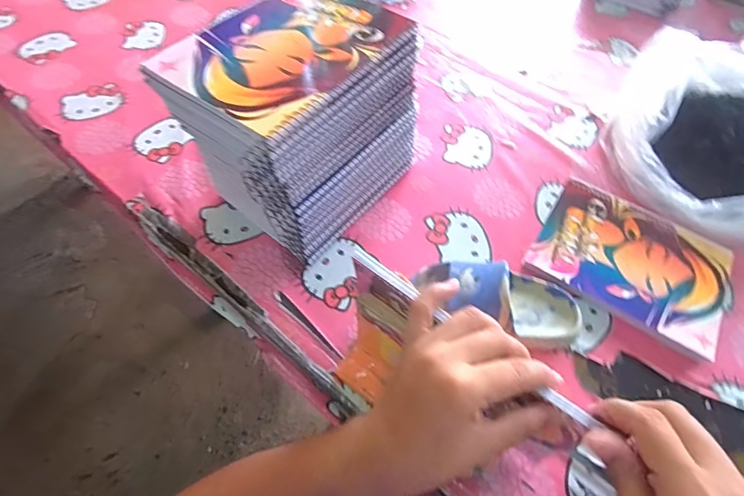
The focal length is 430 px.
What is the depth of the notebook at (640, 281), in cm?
49.5
